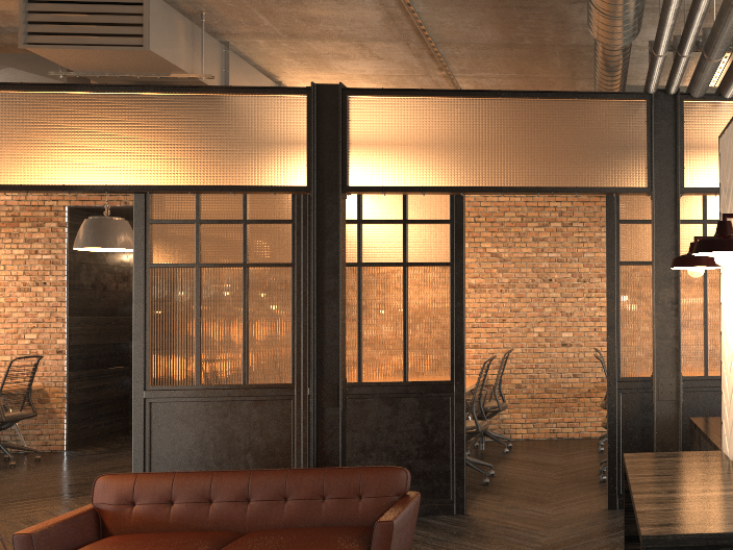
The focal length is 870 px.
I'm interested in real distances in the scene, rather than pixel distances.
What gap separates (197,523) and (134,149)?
2.21 m

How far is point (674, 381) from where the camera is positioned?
4900mm

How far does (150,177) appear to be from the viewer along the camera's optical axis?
5.71 metres

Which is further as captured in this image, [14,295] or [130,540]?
[14,295]

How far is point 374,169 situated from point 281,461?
2.31 metres

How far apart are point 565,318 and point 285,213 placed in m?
4.20

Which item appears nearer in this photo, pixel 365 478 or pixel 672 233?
pixel 365 478

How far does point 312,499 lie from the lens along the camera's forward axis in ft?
15.3

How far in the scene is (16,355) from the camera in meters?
11.2

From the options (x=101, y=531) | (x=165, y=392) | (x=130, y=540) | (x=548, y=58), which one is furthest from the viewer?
(x=165, y=392)

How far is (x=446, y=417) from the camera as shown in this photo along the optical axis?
629 centimetres

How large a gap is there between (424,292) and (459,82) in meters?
1.56

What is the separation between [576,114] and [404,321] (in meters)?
2.02

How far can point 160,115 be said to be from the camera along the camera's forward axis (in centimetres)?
571

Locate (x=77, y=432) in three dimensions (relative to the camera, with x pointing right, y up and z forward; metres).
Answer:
(-2.96, -1.75, 11.18)

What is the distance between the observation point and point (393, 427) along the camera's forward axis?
6.37 m

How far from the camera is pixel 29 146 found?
19.3 ft

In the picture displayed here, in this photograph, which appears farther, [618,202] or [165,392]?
[165,392]

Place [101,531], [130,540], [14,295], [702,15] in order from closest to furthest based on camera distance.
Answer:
[702,15]
[130,540]
[101,531]
[14,295]

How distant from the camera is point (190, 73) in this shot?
18.0 feet

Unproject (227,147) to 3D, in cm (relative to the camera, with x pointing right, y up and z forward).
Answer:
(-74, 73, 562)

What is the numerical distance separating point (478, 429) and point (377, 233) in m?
1.90

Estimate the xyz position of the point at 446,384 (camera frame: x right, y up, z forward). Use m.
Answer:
(0.54, -0.77, 6.28)
